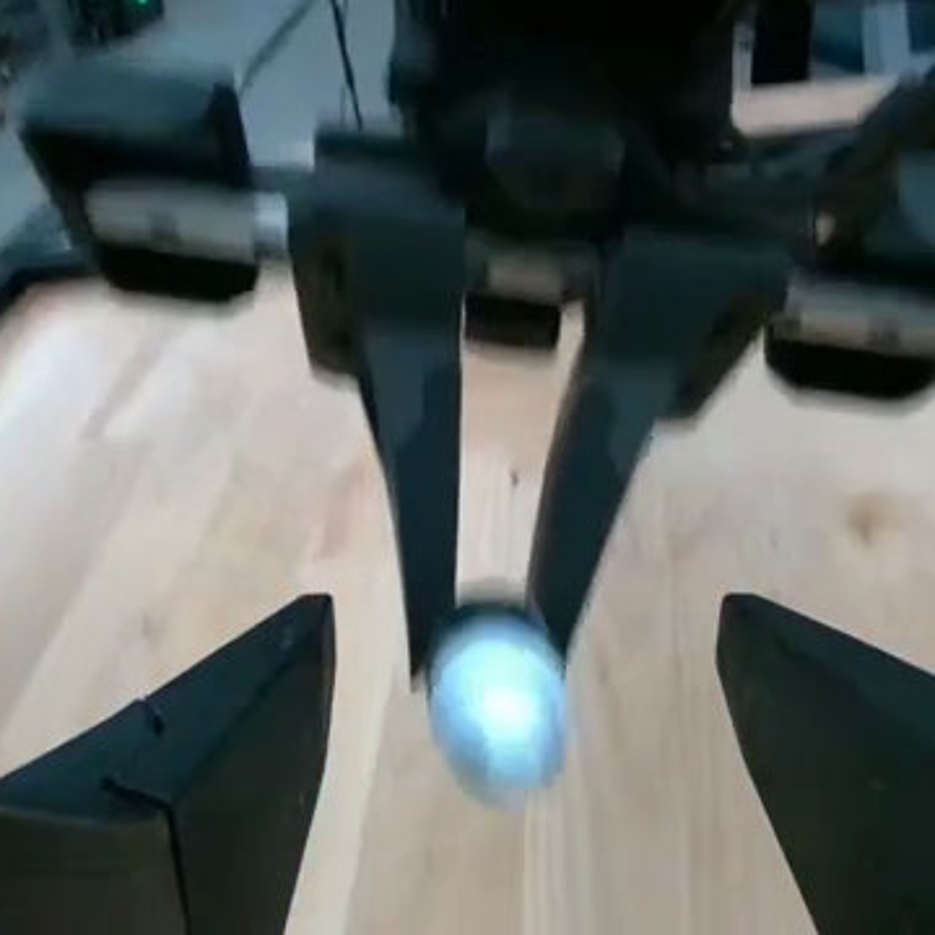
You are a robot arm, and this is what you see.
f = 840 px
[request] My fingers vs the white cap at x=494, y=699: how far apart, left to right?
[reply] Laterally, the white cap at x=494, y=699 lies away from the gripper tips by 0.4 centimetres to the left.
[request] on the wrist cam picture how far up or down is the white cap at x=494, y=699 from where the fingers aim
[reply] In the gripper frame, the vertical correction needed to align with the white cap at x=494, y=699 is 0.6 centimetres down.
